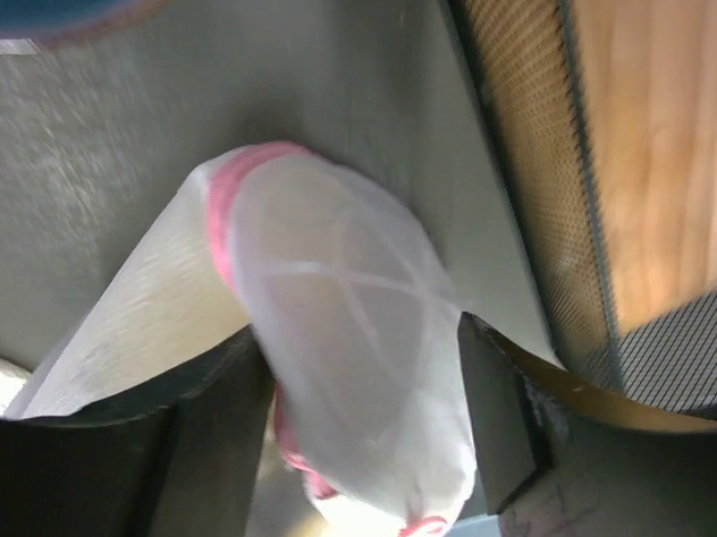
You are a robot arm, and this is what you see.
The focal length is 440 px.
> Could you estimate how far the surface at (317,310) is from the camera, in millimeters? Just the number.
141
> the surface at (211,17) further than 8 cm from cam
Yes
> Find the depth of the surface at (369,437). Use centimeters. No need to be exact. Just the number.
13
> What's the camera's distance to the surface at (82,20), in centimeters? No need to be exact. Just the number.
11
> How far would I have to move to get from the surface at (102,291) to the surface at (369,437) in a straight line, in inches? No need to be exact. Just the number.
7
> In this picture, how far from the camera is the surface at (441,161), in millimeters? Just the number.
224
